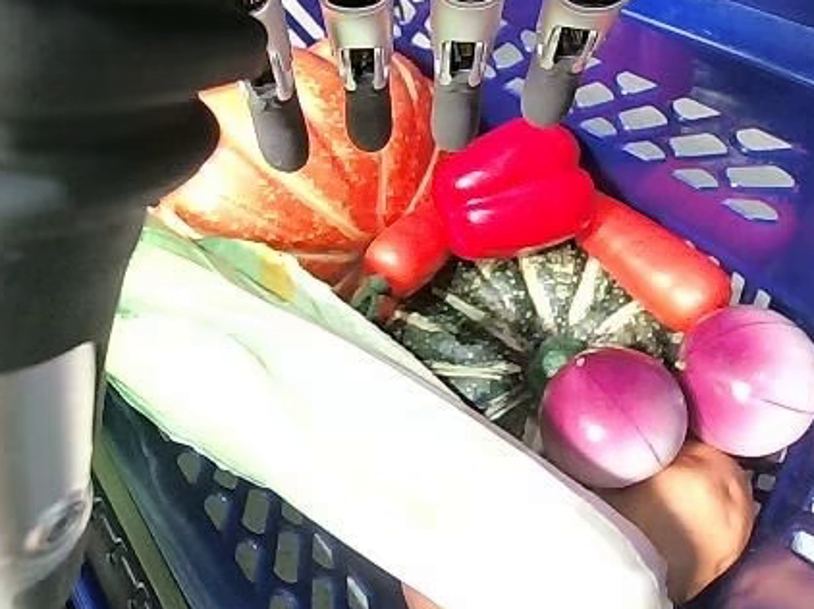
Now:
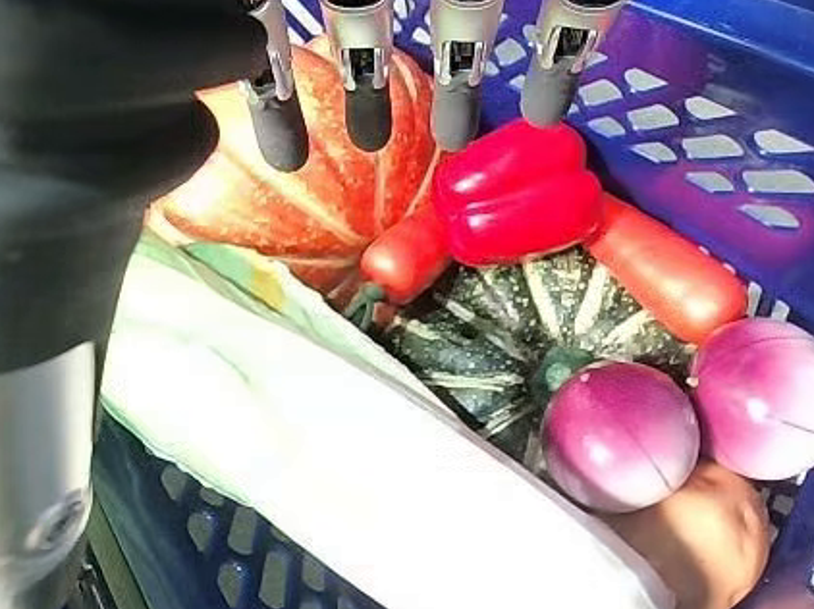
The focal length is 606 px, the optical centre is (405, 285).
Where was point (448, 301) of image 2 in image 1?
[447, 295]
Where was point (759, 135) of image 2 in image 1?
[740, 134]
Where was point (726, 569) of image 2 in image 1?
[713, 539]
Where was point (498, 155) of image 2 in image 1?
[497, 153]
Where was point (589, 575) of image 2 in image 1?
[587, 542]
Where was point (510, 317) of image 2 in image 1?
[507, 308]
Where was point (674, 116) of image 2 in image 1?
[662, 116]
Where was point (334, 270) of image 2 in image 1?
[338, 265]
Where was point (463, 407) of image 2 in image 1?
[464, 395]
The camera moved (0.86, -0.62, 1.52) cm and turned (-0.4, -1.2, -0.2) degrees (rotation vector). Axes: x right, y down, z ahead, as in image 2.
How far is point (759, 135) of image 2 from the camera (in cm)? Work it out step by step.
In image 1: (740, 134)
Lens distortion: small
With the camera's turn undone = (740, 134) rotated by (0.4, 1.2, 0.2) degrees = (758, 129)
Parallax in y = 129 - 135 = -6 px, too small to triangulate
Estimated depth ≈ 22.1 cm
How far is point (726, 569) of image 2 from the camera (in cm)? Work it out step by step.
In image 1: (713, 539)
Lens distortion: small
With the camera's turn undone = (713, 539) rotated by (0.4, 1.2, 0.2) degrees = (727, 538)
Parallax in y = 538 - 569 = -31 px
Pixels from centre = 538 - 285 = 253 px
Depth = (focal length · move down - pixels from centre · move ahead) / parallax = (606 · (-0.62) - 253 · 1.52) / (-31) = (-375.72 - 384.56) / (-31) = -760.28 / (-31) = 24.5 cm
